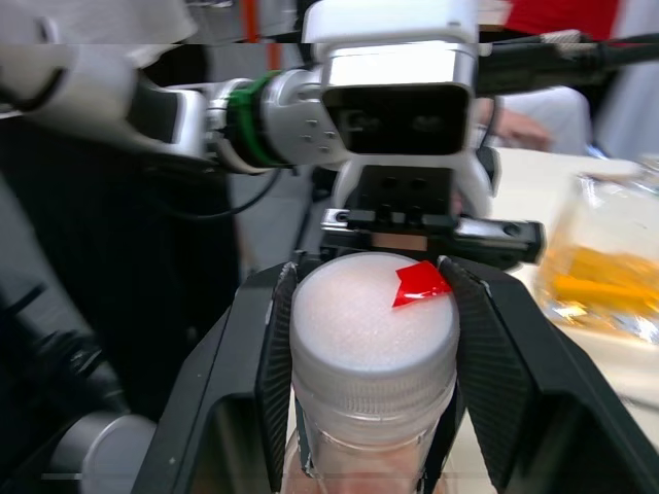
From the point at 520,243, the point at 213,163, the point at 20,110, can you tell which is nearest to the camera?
the point at 520,243

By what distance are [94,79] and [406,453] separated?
0.251 meters

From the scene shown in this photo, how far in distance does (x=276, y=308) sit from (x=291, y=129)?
190 millimetres

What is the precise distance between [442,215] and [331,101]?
0.170 ft

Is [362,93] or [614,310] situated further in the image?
[614,310]

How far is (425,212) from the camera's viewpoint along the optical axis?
13.3cm

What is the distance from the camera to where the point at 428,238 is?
0.128 metres

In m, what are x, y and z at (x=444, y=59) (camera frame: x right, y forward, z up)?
(0.027, 0.095, 0.044)

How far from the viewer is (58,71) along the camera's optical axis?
216mm

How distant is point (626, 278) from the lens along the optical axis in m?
0.305

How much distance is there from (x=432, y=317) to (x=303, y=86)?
0.626 ft

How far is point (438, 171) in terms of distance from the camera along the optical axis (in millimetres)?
141

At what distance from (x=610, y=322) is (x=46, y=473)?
45.5 centimetres

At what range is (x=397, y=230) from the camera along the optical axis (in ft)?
0.426

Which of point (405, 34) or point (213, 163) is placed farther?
point (213, 163)

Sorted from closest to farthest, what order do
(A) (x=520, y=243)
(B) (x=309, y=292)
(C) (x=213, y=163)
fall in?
(B) (x=309, y=292) < (A) (x=520, y=243) < (C) (x=213, y=163)

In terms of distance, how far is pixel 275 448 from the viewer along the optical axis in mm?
70

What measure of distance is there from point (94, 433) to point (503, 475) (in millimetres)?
345

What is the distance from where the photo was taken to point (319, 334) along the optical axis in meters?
0.079

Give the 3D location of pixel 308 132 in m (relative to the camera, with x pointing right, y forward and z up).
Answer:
(-0.012, 0.245, 0.068)

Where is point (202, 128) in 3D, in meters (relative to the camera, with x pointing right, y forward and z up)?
(-0.089, 0.285, 0.083)

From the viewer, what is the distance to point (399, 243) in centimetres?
13.1

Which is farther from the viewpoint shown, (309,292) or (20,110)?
(20,110)
